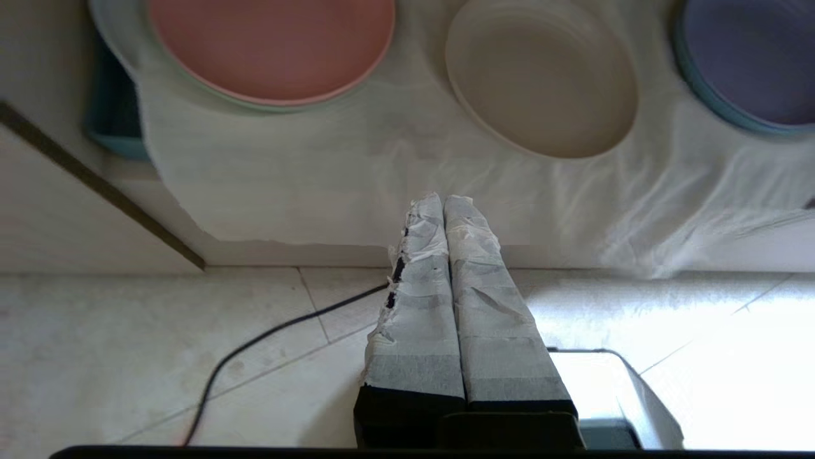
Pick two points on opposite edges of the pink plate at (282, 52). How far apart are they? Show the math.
Real size ≈ 16.8 cm
Opposite edges: (170, 52), (384, 52)
Size in pixels = 384 - 170 = 214 px
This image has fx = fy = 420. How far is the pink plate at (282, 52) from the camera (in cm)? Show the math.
Depth = focal length · real size / size in pixels = 420 · 16.8 / 214 = 33.0 cm
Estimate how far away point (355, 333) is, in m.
0.79
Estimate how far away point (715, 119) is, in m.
0.44
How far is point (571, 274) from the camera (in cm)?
88.5
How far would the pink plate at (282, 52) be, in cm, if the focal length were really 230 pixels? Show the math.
Depth = focal length · real size / size in pixels = 230 · 16.8 / 214 = 18.1 cm
